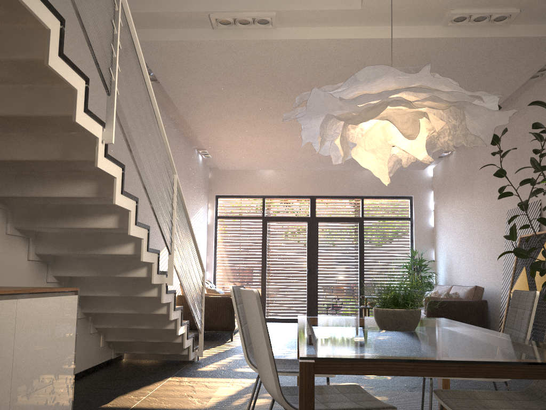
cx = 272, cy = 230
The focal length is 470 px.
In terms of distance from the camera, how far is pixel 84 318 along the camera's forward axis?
180 inches

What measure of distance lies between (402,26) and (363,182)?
20.1 ft

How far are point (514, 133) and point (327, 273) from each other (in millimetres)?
5218

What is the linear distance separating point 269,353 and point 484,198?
276 inches

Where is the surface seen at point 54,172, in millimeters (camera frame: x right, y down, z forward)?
(-1432, -386, 3097)

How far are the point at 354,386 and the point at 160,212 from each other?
7.34ft

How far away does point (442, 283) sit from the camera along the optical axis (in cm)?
1000

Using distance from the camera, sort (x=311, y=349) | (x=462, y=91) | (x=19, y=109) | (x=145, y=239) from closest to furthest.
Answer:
(x=311, y=349), (x=462, y=91), (x=19, y=109), (x=145, y=239)

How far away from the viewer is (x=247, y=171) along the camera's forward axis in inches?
432

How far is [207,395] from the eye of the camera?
153 inches

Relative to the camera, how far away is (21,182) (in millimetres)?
3104

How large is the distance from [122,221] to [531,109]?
18.2ft

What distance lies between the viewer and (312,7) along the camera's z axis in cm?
455

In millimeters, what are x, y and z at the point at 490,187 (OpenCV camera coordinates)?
(3479, -702, 7560)

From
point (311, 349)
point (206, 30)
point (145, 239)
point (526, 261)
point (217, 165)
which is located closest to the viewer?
point (311, 349)

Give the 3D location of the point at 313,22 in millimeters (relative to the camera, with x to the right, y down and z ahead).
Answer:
(413, -2104, 4775)

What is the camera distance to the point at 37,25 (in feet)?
7.41

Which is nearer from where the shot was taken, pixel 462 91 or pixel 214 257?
pixel 462 91

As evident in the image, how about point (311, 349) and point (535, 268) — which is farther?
point (535, 268)

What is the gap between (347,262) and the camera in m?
10.8

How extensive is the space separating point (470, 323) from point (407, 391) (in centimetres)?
348

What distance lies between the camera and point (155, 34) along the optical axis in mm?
4936

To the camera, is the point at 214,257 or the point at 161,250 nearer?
the point at 161,250
